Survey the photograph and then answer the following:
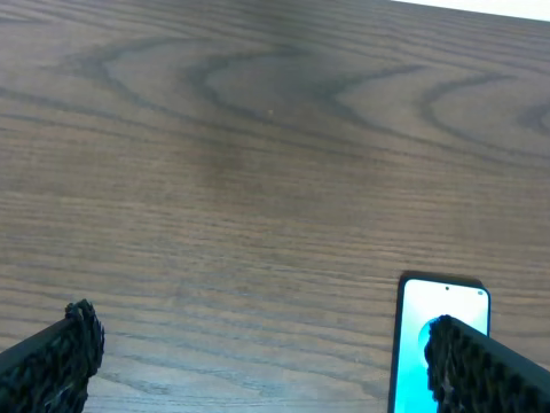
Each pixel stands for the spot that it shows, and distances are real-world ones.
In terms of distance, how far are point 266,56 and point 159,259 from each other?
0.636 ft

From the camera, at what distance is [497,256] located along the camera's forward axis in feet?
1.057

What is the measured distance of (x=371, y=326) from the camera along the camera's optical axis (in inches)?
11.70

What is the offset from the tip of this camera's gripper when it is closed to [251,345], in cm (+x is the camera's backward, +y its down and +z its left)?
(-18.7, 7.2, 1.5)

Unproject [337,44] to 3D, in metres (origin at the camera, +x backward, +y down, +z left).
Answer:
(-0.336, -0.146, -0.056)

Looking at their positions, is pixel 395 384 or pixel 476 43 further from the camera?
pixel 476 43

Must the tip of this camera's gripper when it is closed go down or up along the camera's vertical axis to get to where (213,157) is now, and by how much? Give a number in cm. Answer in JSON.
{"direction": "up", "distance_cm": 7.3}

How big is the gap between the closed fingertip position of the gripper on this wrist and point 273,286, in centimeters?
19.9

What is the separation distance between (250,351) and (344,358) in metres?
0.074

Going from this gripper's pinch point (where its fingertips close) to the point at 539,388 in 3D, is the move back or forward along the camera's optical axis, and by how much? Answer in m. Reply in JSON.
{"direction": "back", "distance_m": 0.031}

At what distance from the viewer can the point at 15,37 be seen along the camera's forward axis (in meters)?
0.298

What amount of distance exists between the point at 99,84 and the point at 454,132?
1.014 feet

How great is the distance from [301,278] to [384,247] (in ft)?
0.243

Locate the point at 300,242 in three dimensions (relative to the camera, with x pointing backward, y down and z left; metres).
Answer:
(-0.301, 0.029, -0.021)

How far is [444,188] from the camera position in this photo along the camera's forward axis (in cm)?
32.6

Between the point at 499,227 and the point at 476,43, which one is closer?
the point at 499,227

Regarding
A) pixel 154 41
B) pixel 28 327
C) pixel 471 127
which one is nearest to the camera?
pixel 28 327

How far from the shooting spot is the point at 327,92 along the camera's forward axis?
326mm

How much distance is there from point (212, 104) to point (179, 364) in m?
0.206

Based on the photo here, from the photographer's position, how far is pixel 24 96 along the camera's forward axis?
29.1 cm

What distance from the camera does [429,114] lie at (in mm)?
336

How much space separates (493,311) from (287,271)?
0.582 feet

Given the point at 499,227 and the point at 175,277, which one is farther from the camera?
the point at 499,227

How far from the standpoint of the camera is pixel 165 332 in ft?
0.905

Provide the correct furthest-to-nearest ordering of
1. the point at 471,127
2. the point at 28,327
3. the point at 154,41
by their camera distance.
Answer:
1. the point at 471,127
2. the point at 154,41
3. the point at 28,327

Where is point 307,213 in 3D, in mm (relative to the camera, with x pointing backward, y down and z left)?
(-306, 6, -26)

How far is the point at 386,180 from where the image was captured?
1.050 ft
